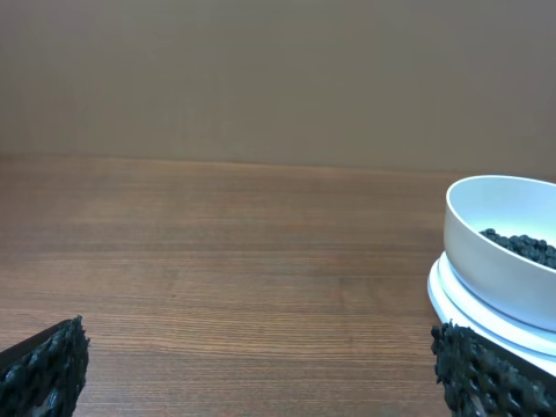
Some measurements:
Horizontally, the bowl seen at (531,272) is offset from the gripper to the right.
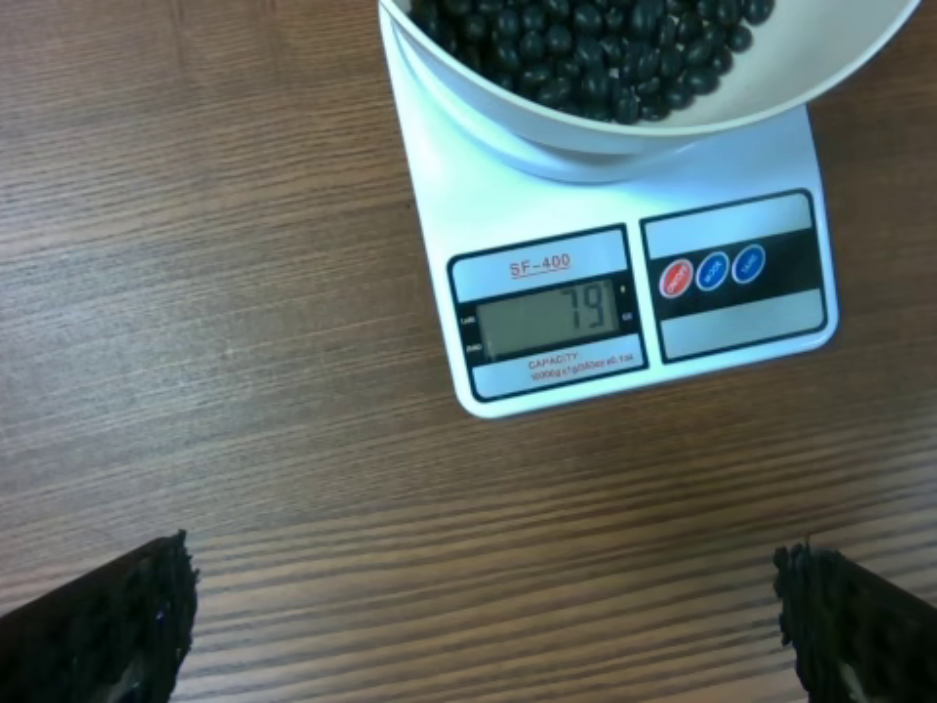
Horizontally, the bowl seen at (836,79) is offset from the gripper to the right.
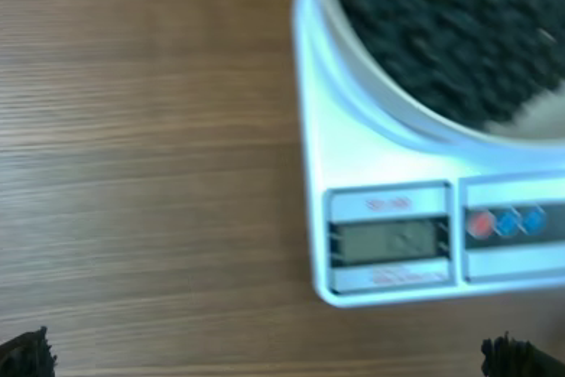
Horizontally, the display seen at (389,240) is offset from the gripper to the right.
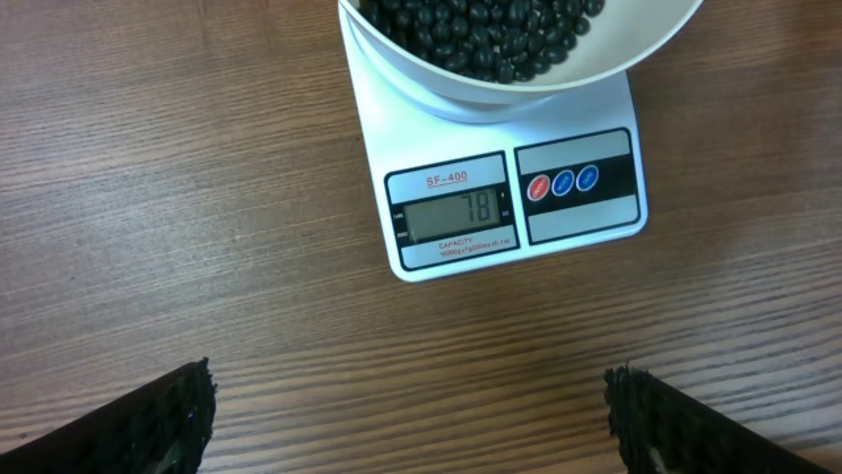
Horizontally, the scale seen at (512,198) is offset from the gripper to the right.
